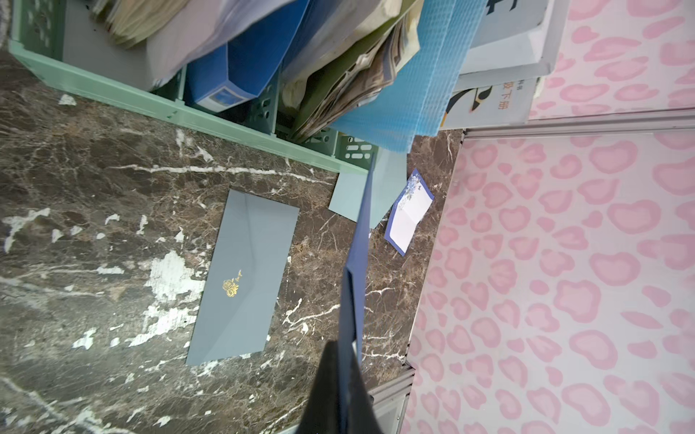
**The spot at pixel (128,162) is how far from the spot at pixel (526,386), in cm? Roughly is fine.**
87 cm

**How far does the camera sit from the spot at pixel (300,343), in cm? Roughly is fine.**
44 cm

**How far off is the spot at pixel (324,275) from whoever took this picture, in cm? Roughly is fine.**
44 cm

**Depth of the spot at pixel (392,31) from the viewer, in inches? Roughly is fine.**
5 in

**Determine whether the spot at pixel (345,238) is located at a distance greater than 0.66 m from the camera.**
No

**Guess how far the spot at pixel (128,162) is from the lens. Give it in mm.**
243 mm

